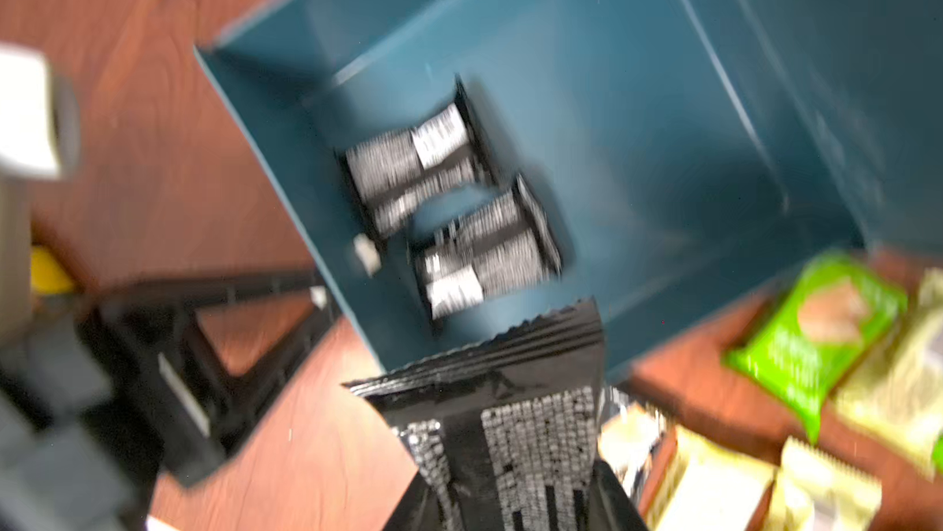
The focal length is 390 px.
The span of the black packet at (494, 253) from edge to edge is 4.1 centimetres.
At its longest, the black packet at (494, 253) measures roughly 7.0 centimetres.
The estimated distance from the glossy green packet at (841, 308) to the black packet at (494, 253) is 16.9 centimetres.
